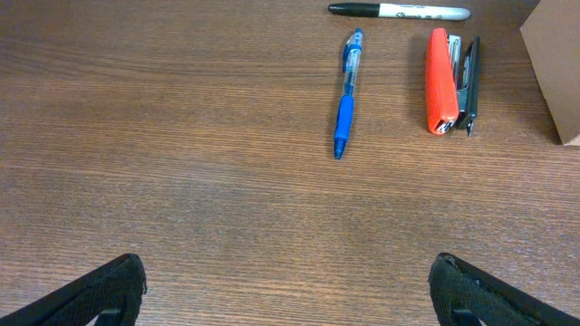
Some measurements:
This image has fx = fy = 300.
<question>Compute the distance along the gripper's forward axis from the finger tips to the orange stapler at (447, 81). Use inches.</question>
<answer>6.4</answer>
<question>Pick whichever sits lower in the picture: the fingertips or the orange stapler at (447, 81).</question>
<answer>The fingertips</answer>
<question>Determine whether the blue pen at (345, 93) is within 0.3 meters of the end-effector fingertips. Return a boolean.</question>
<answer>True</answer>
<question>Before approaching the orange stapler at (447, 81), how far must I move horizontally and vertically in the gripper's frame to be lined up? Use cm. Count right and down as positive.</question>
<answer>(+12.3, -2.9)</answer>
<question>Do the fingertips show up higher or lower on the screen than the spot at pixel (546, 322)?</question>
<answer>Higher</answer>
